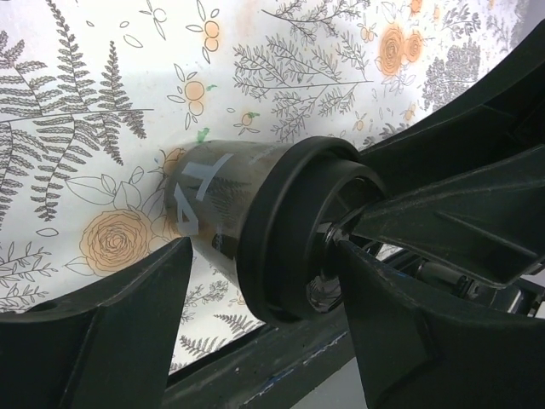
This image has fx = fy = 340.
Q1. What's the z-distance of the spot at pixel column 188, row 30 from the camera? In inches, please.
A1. The camera is 7.3 in from the spot at pixel column 188, row 30.

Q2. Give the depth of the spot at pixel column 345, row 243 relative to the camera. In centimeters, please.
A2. Maybe 13.8 cm.

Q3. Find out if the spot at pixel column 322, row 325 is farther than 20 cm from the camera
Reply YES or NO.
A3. YES

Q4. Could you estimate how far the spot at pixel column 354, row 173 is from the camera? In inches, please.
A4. The camera is 5.3 in from the spot at pixel column 354, row 173.

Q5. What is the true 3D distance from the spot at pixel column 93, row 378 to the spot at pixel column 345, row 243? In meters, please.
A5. Approximately 0.100 m.

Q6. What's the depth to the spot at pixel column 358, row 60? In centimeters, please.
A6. Approximately 28.6 cm.

